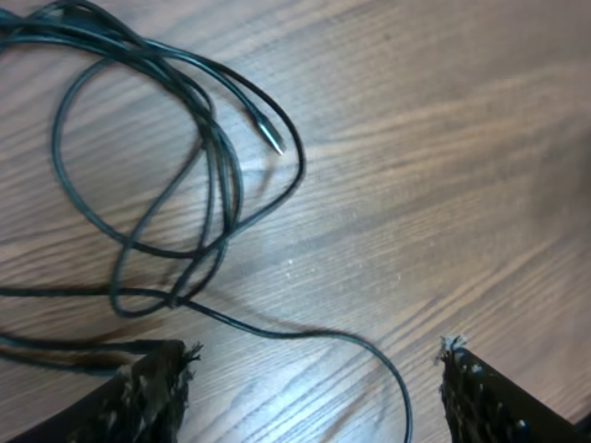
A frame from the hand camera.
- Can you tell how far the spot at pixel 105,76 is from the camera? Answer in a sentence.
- It's about 27.8 centimeters away.
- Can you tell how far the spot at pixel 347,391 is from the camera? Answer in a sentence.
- It's about 34.0 centimeters away.
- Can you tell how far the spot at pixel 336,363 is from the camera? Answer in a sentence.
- It's about 33.6 centimeters away.
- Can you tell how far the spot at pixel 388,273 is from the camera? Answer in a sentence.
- It's about 34.1 centimeters away.
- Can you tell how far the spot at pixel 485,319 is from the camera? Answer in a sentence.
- It's about 37.0 centimeters away.
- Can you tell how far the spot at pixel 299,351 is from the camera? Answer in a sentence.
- It's about 32.7 centimeters away.
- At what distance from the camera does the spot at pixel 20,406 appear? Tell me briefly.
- Depth: 28.1 centimeters.
